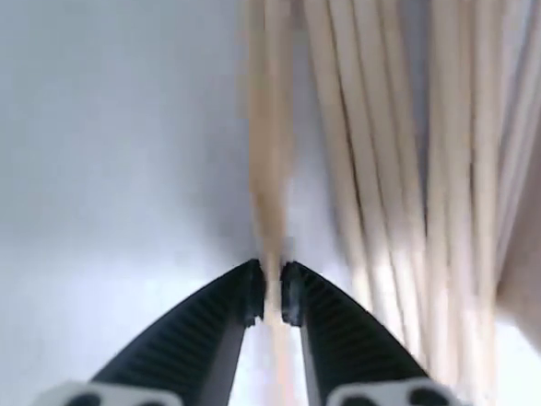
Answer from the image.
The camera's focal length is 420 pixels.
Q1. What's the z-distance of the surface at (406, 55) from the camera? Roughly is fine. Tell me briefly.
A1. It's roughly 5 in from the lens.

Q2. Estimate the distance between the camera and the surface at (457, 49). Roughly is fine. Tell me briefly.
A2. Close to 5 in.

Q3. What's the depth of the surface at (504, 292) in this frame? Roughly is fine. Tell me briefly.
A3. Looks like 6 in.

